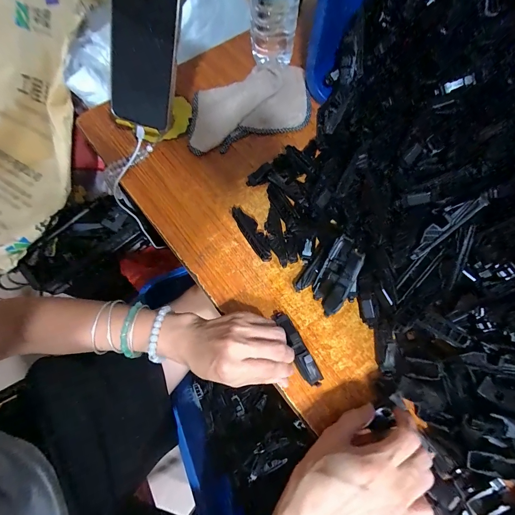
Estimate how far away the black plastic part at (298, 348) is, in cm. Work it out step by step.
Edges: (277, 312), (317, 386)
Actual span ≈ 8.8 cm
Span in pixels = √((317 − 277)² + (386 − 312)²) = 84 px
Focal length ≈ 290 px
Distance from the camera = focal length × actual span ÷ span in pixels = 290 × 8.8 ÷ 84 = 30.4 cm
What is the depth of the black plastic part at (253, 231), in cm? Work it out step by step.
Edges: (234, 206), (270, 260)
Actual span ≈ 8.1 cm
Span in pixels = √((270 − 234)² + (260 − 206)²) = 65 px
Distance from the camera = focal length × actual span ÷ span in pixels = 290 × 8.1 ÷ 65 = 36.1 cm
